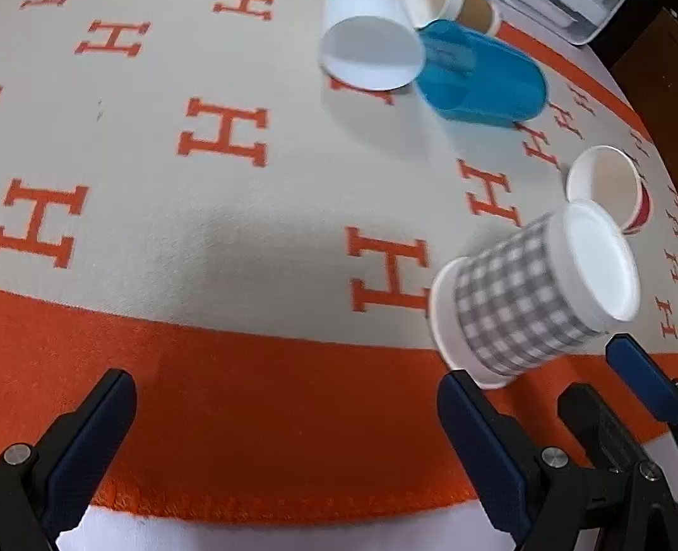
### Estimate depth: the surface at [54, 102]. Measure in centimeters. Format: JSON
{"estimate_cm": 15.8}

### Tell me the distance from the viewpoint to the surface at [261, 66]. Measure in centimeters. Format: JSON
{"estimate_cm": 21.7}

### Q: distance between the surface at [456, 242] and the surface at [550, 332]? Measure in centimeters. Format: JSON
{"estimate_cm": 9.0}

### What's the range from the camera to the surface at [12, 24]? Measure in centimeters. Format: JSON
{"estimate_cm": 16.6}

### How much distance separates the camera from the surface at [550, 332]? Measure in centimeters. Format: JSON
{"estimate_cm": 13.5}

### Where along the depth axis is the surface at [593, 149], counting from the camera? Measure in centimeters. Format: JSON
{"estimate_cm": 25.3}

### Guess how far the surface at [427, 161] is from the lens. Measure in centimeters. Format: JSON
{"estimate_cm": 23.1}

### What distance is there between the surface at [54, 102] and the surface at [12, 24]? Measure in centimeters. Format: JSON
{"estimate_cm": 12.3}

